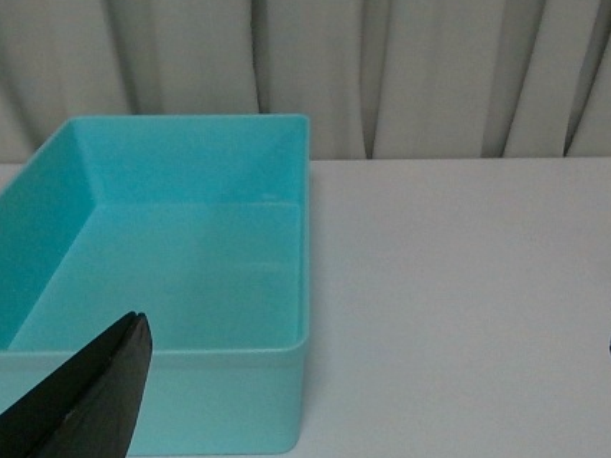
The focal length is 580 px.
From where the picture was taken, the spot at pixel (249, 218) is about 59 centimetres away.
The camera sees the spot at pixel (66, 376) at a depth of 8 centimetres.
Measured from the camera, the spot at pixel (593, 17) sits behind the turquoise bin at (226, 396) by 25 centimetres.
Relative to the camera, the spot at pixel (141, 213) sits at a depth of 60 centimetres.
